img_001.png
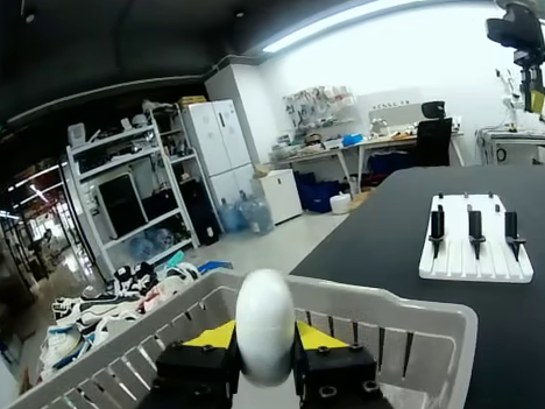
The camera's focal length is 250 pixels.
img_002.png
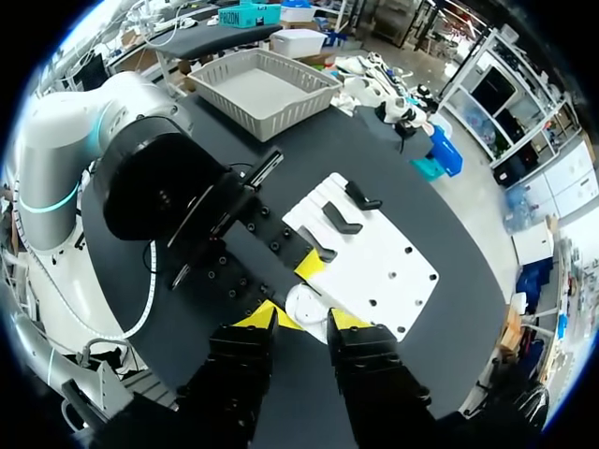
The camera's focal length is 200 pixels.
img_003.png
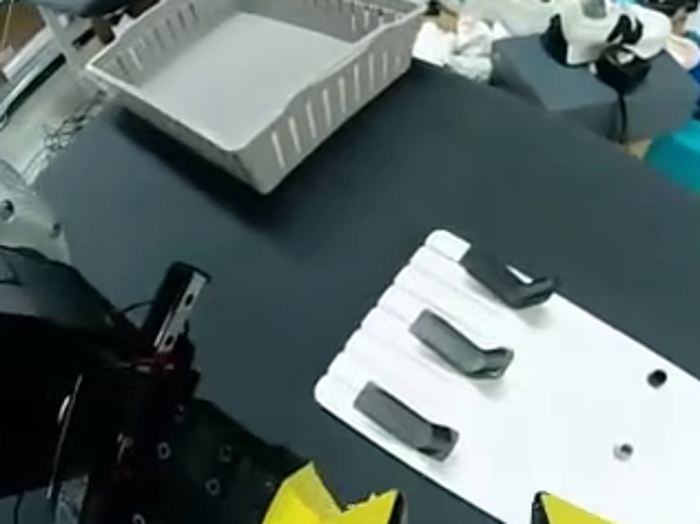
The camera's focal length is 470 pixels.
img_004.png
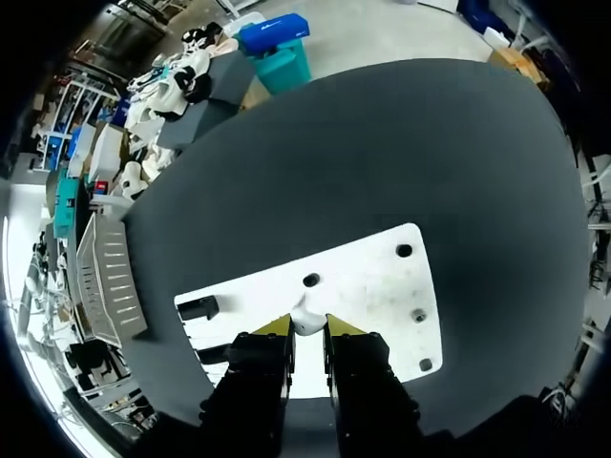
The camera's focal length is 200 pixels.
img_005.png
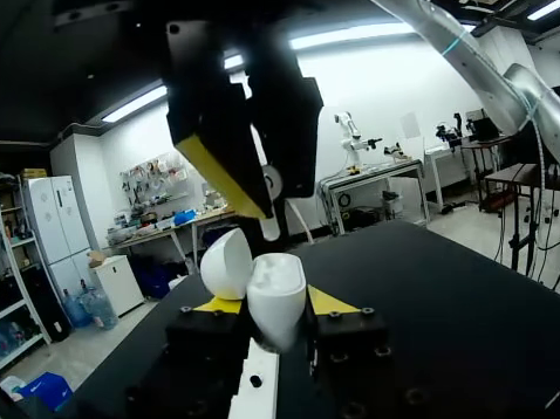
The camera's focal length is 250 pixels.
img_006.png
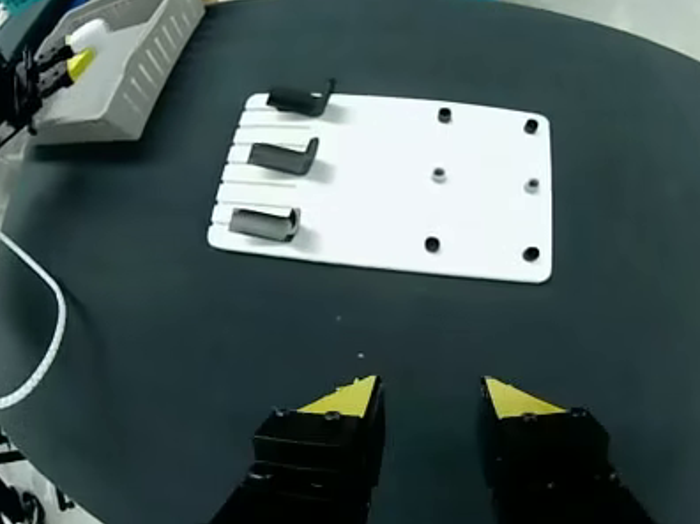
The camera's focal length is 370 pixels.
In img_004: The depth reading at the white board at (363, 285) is 0.16 m.
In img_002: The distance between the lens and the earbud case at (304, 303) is 0.12 m.
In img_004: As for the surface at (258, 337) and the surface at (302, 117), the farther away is the surface at (302, 117).
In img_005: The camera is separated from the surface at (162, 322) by 0.44 m.
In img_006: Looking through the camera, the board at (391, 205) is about 0.30 m away.
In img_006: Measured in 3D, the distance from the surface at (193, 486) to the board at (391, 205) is 0.33 m.
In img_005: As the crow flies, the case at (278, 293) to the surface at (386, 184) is 3.13 m.
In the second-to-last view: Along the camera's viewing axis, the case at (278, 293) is 0.09 m out.
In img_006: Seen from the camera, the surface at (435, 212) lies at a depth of 0.29 m.
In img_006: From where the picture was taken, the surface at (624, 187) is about 0.27 m away.
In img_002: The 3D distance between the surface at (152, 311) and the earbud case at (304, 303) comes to 0.31 m.
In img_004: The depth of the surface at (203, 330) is 0.21 m.
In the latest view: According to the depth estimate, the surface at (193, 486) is 0.29 m from the camera.
